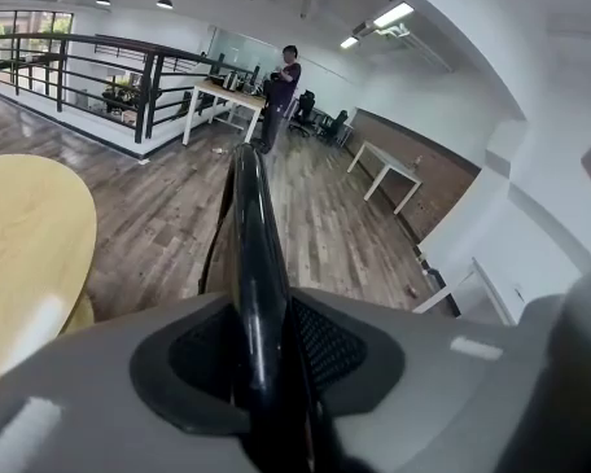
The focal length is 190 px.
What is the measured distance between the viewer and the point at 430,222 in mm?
2723

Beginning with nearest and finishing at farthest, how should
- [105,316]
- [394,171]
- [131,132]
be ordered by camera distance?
[105,316] → [131,132] → [394,171]

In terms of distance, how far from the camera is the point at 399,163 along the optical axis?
3.295 metres

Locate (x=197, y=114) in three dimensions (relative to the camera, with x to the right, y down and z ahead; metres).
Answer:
(-1.498, -1.867, 2.395)

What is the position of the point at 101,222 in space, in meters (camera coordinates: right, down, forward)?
(-1.179, -0.026, 0.864)

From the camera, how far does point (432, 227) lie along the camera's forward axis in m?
2.687

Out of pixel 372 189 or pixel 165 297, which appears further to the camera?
pixel 372 189

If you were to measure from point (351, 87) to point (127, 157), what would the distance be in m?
6.377

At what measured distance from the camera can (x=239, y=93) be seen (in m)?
1.735

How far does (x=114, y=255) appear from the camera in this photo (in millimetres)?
818

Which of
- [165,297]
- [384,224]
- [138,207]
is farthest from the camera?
[384,224]

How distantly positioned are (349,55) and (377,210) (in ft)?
16.646

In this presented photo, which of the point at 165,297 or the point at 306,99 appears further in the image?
the point at 306,99

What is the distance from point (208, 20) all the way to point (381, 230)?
23.650 ft

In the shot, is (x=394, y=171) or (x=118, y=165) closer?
(x=118, y=165)

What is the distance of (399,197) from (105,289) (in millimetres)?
4052

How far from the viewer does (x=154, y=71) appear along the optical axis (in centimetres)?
101.1

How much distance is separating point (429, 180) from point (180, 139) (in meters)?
3.727

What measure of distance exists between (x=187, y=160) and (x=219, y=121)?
1660 millimetres

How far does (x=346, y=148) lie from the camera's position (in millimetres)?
5760

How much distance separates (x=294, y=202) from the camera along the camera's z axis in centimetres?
211.5

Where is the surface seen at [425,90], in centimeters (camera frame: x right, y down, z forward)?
(279.4, -275.9, 297.3)

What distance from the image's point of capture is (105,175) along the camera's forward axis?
1048mm
